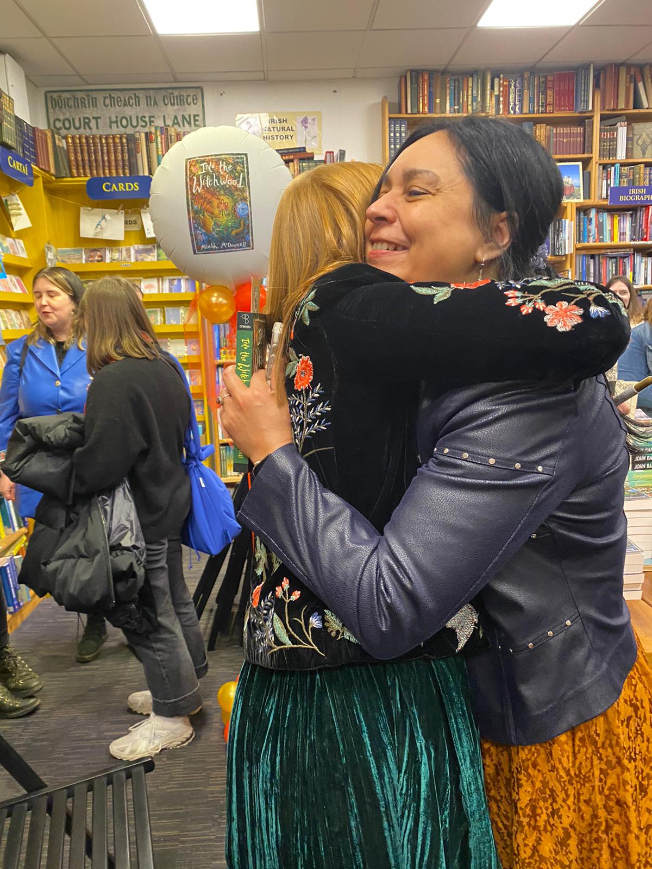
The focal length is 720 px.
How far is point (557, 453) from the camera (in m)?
0.990
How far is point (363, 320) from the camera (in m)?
0.991
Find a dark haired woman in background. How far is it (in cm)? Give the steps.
Position in the image: (153, 493)
Edge pixels: (115, 277), (174, 747)
Size in pixels = √((174 − 115)² + (747 − 277)²) = 474 px
Actual size ≈ 140.0 cm
Depth = focal length × actual size / size in pixels = 720 × 140.0 / 474 = 212.7 cm
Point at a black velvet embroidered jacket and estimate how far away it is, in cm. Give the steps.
Position in the image: (380, 407)
Edge pixels: (248, 657), (495, 282)
Size in pixels = √((495 − 248)² + (657 − 282)²) = 449 px
Actual size ≈ 64.4 cm
Depth = focal length × actual size / size in pixels = 720 × 64.4 / 449 = 103.3 cm
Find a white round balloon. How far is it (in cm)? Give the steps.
Position in the image: (217, 203)
Edge pixels: (211, 283), (224, 127)
Size in pixels = √((224 − 211)² + (283 − 127)²) = 157 px
Actual size ≈ 50.4 cm
Depth = focal length × actual size / size in pixels = 720 × 50.4 / 157 = 231.1 cm
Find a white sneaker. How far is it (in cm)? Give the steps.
Position in the image: (153, 737)
Edge pixels: (110, 751), (191, 725)
Size in pixels = √((191 − 110)² + (751 − 725)²) = 85 px
Actual size ≈ 26.6 cm
Depth = focal length × actual size / size in pixels = 720 × 26.6 / 85 = 225.3 cm
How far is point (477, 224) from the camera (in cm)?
110.5
